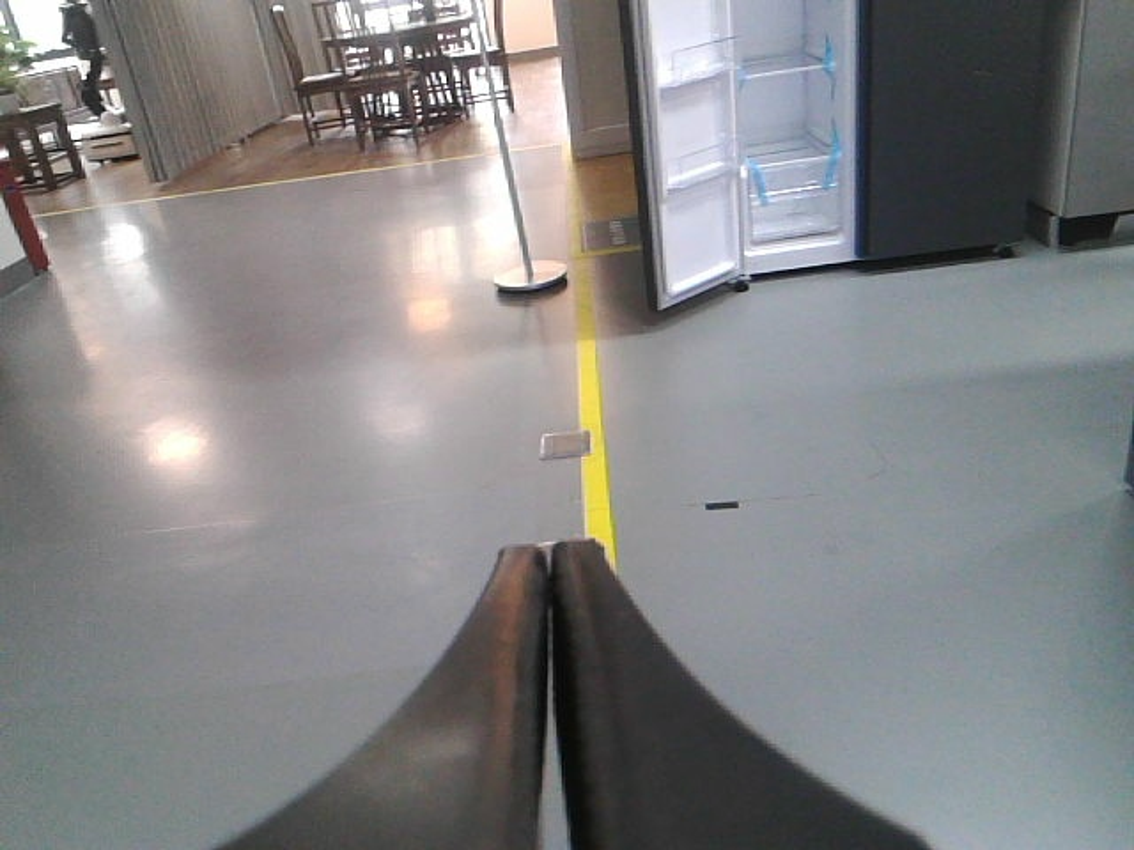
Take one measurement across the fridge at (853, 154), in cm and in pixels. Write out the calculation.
Physical size ≈ 119.2 cm
Endpoints: (635, 154), (1032, 154)
Size in the image = 1032 - 635 = 397 px
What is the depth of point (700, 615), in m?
1.439
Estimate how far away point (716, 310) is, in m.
2.633
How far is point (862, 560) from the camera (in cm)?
150.3
